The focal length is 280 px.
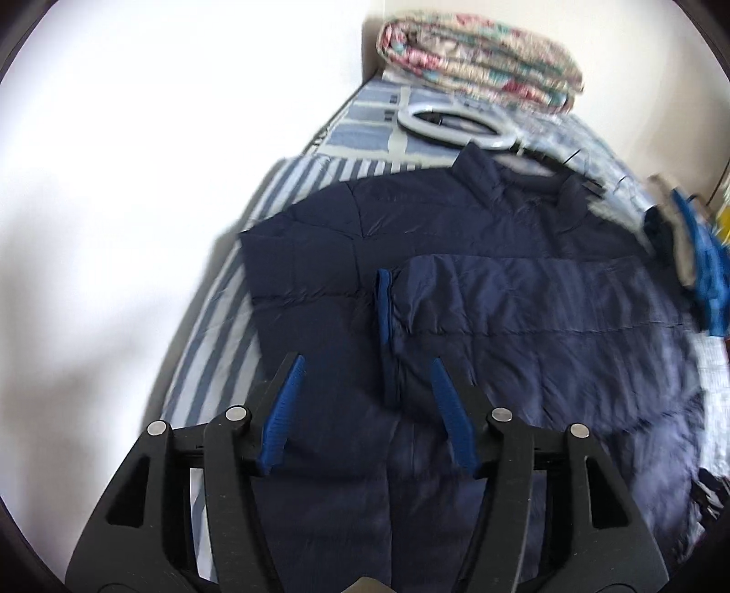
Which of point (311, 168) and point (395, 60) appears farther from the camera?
point (395, 60)

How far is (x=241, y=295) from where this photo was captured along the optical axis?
0.23 m

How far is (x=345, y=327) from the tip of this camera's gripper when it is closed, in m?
0.08

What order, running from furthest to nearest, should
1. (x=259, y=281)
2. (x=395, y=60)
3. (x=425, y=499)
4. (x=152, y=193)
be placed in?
(x=395, y=60) → (x=259, y=281) → (x=152, y=193) → (x=425, y=499)

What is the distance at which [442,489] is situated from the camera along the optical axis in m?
0.14

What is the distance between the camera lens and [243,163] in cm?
29.1

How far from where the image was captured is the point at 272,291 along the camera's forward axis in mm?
225

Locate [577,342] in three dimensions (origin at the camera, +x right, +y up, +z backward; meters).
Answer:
(0.201, -0.049, -0.205)

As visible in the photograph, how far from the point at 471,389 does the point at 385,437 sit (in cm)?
9.7

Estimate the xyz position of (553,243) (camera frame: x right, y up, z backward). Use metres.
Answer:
(0.235, 0.057, -0.288)

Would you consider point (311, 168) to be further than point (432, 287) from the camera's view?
Yes

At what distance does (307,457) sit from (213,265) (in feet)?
0.72

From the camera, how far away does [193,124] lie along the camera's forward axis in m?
0.18

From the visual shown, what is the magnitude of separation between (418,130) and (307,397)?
490 millimetres

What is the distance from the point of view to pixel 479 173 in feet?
1.08

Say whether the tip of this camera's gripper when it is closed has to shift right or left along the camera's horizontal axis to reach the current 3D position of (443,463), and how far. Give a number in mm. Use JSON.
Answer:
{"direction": "right", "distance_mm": 52}

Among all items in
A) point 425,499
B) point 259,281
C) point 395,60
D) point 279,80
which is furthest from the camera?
point 395,60

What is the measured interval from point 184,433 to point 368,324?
15.7 centimetres

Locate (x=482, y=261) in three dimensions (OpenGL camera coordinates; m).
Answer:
(0.116, 0.028, -0.259)

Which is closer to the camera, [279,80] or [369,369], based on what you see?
[369,369]

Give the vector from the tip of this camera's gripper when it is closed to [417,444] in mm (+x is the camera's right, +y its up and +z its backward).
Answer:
(35, -65, -28)

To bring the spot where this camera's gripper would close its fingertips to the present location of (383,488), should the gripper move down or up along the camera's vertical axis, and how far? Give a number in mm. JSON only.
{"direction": "down", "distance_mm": 91}

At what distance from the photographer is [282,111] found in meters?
0.35

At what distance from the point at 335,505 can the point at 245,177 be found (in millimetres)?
343

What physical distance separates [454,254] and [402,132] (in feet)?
1.15

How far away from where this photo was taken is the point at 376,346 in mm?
198

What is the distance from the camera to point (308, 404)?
0.557ft
